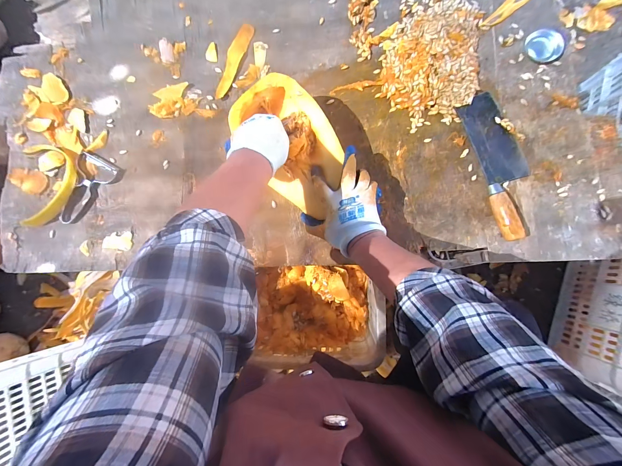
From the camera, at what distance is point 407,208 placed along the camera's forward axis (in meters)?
0.502

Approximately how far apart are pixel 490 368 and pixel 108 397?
10.28 inches

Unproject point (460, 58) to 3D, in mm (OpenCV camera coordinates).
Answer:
(274, -319, 486)

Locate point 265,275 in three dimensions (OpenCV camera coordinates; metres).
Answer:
(-0.110, 0.102, 0.639)

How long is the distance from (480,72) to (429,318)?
1.646ft

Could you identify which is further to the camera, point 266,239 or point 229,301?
point 266,239

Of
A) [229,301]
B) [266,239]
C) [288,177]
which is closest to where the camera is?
[229,301]

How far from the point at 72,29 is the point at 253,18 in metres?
0.405

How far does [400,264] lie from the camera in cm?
34.7

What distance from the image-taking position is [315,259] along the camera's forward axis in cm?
52.8

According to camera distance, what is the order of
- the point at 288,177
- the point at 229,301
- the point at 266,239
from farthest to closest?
the point at 266,239, the point at 288,177, the point at 229,301

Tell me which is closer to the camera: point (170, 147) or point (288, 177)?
point (288, 177)

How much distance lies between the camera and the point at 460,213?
0.487 m

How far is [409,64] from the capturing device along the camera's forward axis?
490mm

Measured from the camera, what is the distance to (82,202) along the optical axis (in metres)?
0.545

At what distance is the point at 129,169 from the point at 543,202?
2.634 ft

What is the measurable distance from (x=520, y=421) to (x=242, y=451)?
7.32 inches

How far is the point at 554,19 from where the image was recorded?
0.502 meters

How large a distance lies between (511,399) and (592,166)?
521 millimetres

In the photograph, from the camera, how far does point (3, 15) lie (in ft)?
3.344

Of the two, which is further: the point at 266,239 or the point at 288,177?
the point at 266,239

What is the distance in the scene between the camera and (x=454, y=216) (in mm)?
488

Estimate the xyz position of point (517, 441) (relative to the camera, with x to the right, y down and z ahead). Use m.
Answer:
(0.139, 0.140, 0.179)
